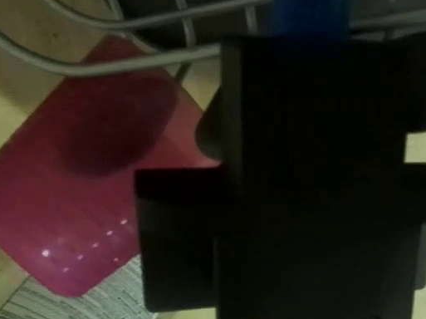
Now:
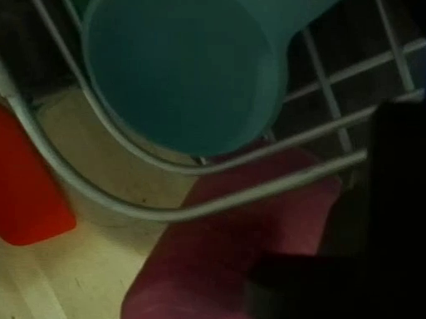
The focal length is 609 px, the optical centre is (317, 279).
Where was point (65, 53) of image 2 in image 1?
out of view
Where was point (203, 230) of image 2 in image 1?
[89, 90]
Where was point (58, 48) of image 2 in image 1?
out of view
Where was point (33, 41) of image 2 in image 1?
out of view
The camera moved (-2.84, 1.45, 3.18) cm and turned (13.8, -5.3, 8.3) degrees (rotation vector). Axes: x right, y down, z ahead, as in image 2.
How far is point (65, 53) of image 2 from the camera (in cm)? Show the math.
Same point in image 1: out of view, so can't triangulate
Depth by eye ≈ 22.3 cm
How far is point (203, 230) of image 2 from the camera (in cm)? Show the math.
Same point in image 1: (89, 90)
Lens distortion: small
With the camera's turn undone = (89, 90) rotated by (-13.8, 5.3, -8.3) degrees = (146, 273)
Disparity in x = 146 - 203 = -57 px
Pixels from centre = 146 - 317 = -171 px
Depth = (focal length · move right - pixels from centre · move ahead) / disparity = (609 · (-2.84) - (-171) · 3.18) / (-57) = (-1729.56 - (-543.78)) / (-57) = -1185.78 / (-57) = 20.8 cm
